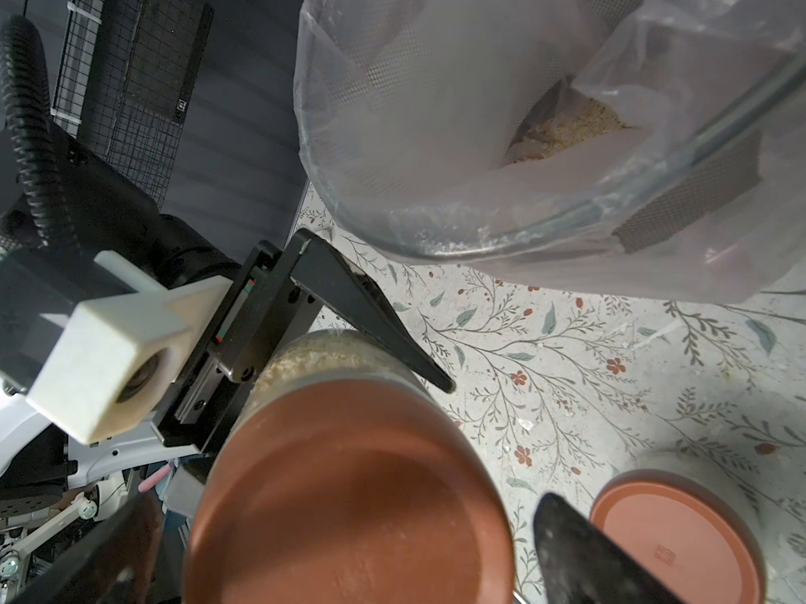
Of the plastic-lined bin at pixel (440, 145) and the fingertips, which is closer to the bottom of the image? the fingertips
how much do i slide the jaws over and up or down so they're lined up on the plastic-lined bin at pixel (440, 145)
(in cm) 7.3 centimeters to the right, then 5.6 centimeters up
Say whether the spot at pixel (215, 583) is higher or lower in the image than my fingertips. lower
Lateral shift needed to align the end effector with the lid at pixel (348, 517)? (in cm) 0.1 centimeters to the left
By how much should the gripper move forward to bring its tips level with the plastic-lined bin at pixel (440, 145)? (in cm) 27.5 centimeters
